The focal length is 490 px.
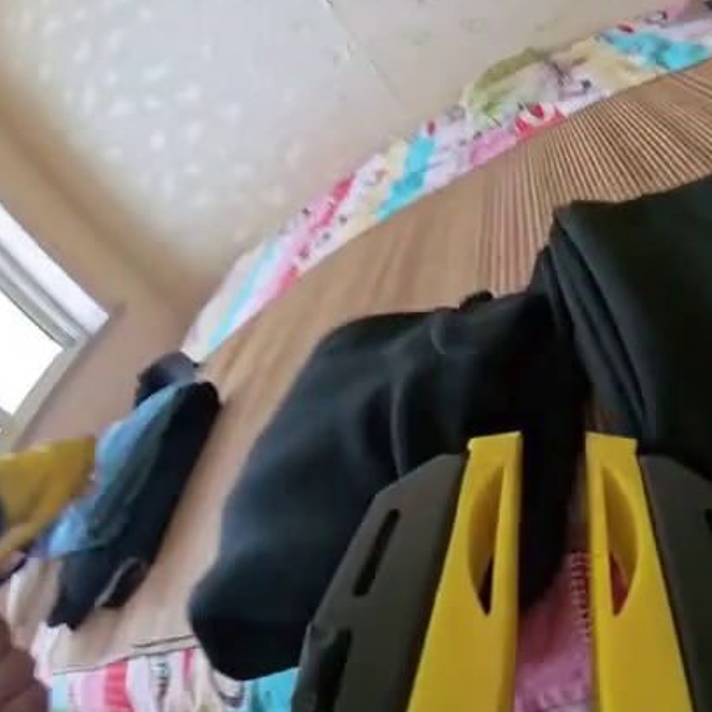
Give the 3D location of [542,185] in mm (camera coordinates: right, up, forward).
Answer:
(249, 254, 660)

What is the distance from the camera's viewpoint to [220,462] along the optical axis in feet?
2.573

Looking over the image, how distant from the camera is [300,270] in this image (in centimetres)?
127.0

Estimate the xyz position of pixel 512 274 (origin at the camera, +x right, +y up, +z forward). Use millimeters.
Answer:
(165, 92, 519)

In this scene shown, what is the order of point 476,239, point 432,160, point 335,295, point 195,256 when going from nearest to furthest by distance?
point 476,239 → point 335,295 → point 432,160 → point 195,256

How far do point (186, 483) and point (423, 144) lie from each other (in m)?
1.177

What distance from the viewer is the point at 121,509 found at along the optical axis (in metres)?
0.735

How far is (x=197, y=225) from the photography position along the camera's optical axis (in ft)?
7.082

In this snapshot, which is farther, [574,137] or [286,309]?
[286,309]

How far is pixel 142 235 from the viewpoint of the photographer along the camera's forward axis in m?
2.246

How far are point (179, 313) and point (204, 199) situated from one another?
1.842 ft

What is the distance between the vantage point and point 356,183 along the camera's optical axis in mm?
1683

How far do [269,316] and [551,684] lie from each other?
1049 millimetres

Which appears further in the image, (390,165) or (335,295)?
(390,165)

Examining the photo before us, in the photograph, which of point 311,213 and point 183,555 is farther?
point 311,213

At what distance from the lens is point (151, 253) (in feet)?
7.525

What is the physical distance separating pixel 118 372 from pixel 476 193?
5.789 ft

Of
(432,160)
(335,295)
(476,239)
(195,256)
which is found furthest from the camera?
(195,256)

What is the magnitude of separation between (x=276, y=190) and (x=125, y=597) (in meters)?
1.617

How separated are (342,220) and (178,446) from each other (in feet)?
2.541

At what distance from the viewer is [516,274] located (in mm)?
512

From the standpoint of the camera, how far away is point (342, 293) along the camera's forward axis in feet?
2.920

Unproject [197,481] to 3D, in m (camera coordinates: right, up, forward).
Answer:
(-0.270, -0.191, 0.806)
